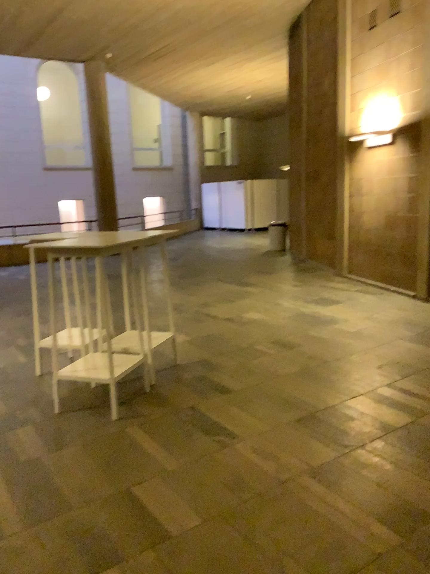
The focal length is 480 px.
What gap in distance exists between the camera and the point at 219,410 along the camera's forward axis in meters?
3.25

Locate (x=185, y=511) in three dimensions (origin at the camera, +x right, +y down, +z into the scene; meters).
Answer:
(-0.13, 1.08, 2.22)

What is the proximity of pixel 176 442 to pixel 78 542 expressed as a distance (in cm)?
91

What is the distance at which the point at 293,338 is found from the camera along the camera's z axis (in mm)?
4730

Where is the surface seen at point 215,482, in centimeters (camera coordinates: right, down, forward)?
(0, 103, 244)

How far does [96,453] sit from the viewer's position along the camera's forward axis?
276cm

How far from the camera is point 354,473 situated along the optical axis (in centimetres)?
246

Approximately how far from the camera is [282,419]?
3092 mm

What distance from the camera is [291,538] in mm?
2027

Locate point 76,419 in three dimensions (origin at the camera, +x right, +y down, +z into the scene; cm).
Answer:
(-93, 93, 320)

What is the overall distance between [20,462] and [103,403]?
81cm

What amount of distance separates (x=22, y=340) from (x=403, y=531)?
402 cm

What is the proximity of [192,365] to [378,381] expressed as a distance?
1.53 metres

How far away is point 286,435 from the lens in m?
2.89

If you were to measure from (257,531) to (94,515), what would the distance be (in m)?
0.76

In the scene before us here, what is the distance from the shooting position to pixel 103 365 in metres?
3.43

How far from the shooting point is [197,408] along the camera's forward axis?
3297 millimetres
